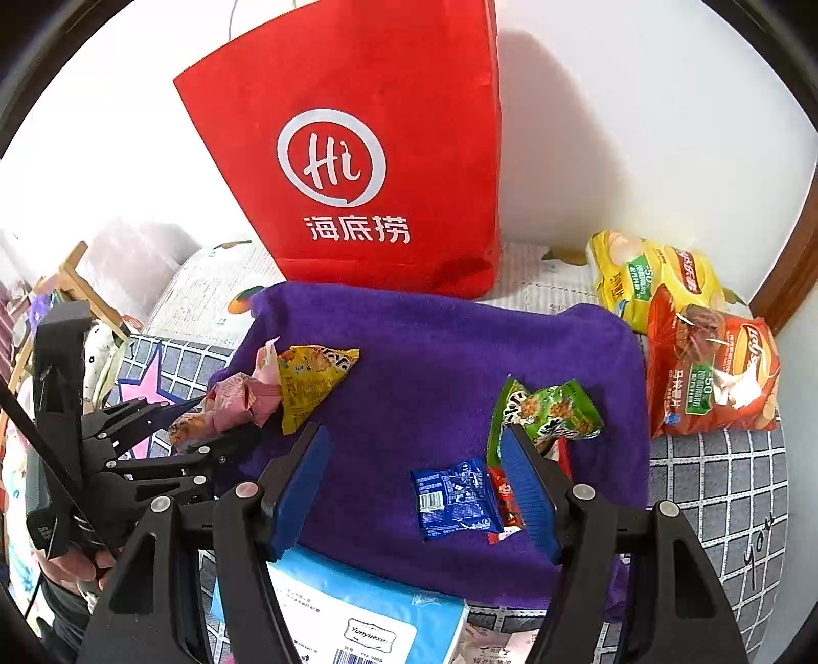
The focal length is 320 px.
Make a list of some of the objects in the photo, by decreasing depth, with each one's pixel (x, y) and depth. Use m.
purple towel: [430, 374], 0.254 m
yellow chip bag: [309, 373], 0.227 m
yellow snack bag: [630, 270], 0.226 m
blue snack packet: [461, 496], 0.178 m
green snack bag: [547, 415], 0.171 m
red snack packet: [511, 516], 0.171 m
red paper bag: [358, 140], 0.167 m

